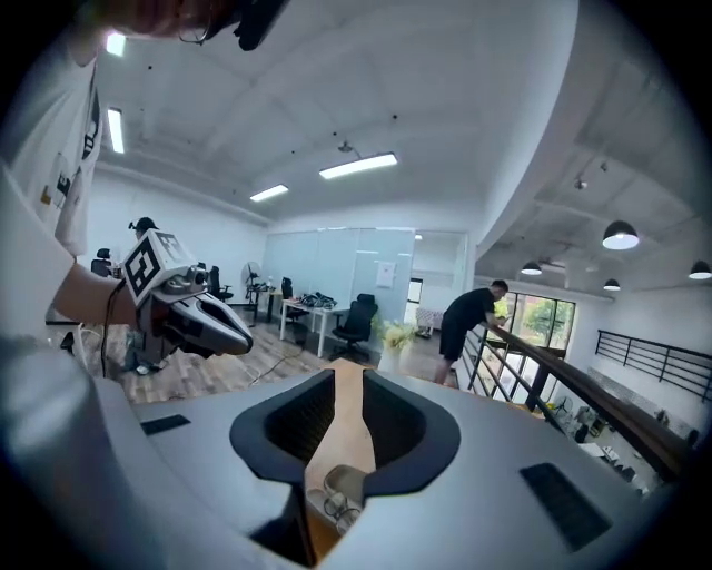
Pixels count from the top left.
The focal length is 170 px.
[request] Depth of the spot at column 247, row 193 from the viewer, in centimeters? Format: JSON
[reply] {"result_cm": 396.9}
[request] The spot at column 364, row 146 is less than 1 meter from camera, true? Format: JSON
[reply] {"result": false}
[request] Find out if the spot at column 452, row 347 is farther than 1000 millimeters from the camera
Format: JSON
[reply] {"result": true}
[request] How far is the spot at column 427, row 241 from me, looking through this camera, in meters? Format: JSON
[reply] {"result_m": 5.303}
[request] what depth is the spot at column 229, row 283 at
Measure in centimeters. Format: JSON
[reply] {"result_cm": 411.3}
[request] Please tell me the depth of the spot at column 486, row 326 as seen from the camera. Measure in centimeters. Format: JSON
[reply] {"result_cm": 165.2}
